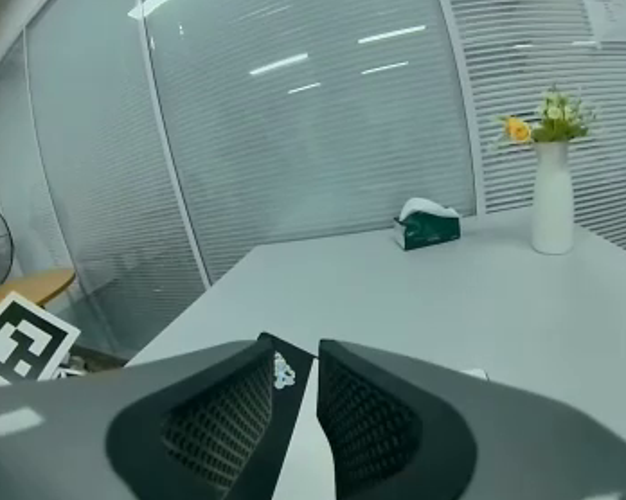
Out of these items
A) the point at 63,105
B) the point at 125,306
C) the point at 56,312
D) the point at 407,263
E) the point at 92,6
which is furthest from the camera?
the point at 56,312

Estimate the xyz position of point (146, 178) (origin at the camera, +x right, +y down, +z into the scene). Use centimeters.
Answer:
(-70.0, -28.4, 99.6)

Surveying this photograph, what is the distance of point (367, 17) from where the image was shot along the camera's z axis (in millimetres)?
626

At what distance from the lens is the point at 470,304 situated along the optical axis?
1.377 feet

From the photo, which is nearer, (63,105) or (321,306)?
(321,306)

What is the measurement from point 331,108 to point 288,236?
458 millimetres

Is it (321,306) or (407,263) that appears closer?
(321,306)

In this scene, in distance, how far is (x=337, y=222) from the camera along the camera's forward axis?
2.961ft

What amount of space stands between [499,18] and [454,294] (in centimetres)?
80.8

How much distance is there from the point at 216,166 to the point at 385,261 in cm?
67.2

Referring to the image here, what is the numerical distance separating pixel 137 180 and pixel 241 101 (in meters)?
0.60

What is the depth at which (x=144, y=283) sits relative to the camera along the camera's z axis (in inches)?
48.46

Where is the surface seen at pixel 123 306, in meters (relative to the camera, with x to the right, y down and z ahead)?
(-1.073, 0.354, 1.360)

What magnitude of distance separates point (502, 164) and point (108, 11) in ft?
5.53

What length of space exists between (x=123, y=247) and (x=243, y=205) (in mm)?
744

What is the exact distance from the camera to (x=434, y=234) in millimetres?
657

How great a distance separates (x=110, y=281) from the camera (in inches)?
51.52

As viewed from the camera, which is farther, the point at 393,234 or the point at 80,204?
the point at 80,204

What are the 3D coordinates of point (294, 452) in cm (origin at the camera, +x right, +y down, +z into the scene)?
(-1.7, 21.3, 25.8)

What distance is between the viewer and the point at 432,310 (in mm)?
439

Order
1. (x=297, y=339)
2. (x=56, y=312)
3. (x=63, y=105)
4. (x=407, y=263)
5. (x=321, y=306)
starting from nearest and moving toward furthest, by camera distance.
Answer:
(x=297, y=339) → (x=321, y=306) → (x=407, y=263) → (x=63, y=105) → (x=56, y=312)

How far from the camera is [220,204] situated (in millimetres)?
968

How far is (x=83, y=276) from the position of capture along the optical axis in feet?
4.50
